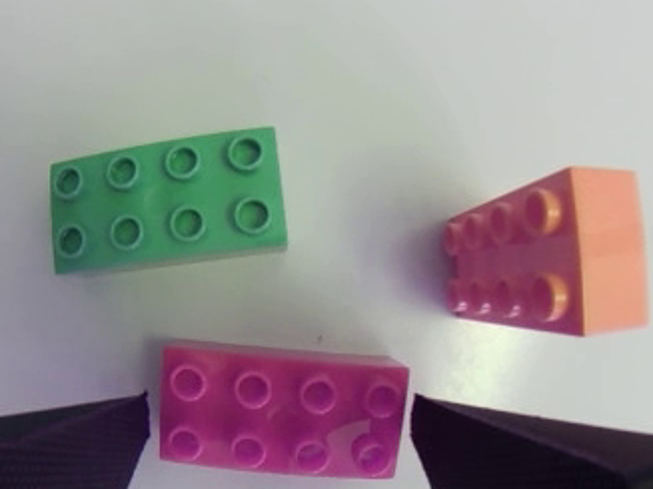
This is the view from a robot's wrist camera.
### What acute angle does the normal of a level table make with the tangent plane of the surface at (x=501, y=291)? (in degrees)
1

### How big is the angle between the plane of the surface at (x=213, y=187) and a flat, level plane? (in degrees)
1

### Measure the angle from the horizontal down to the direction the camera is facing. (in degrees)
82

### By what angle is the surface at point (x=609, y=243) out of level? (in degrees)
1

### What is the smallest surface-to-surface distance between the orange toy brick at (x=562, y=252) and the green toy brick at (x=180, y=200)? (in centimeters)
4

